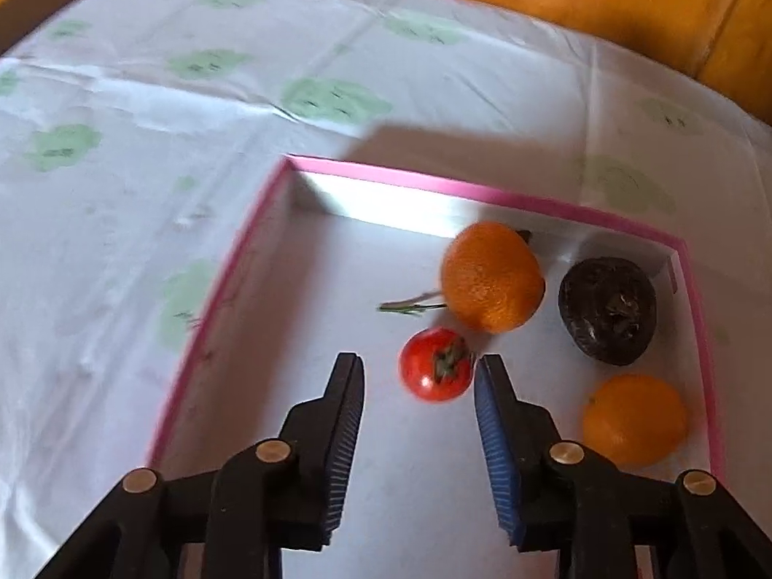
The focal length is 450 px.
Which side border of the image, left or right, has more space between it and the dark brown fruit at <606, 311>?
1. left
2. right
1
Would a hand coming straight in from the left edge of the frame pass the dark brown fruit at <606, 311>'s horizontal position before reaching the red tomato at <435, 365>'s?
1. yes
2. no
2
